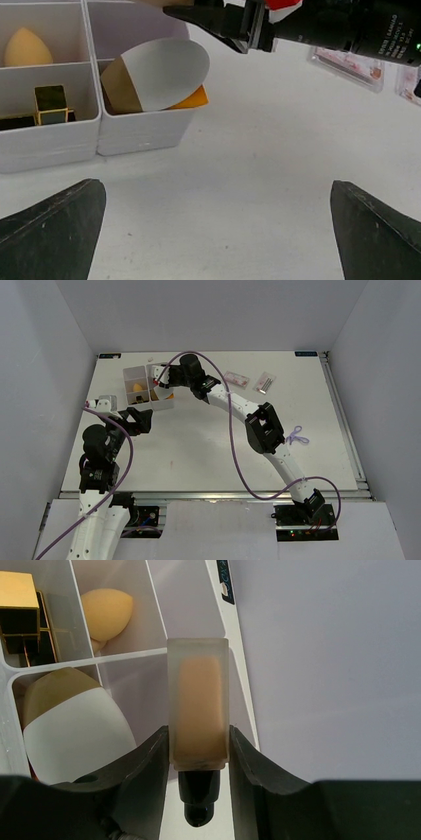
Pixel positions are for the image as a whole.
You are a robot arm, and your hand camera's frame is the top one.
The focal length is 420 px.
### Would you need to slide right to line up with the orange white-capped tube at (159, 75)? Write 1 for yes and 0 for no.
0

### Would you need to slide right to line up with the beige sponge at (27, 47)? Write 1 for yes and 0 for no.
0

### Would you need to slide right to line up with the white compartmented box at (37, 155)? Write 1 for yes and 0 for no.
0

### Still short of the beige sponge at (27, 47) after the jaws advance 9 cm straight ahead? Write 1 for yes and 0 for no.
1

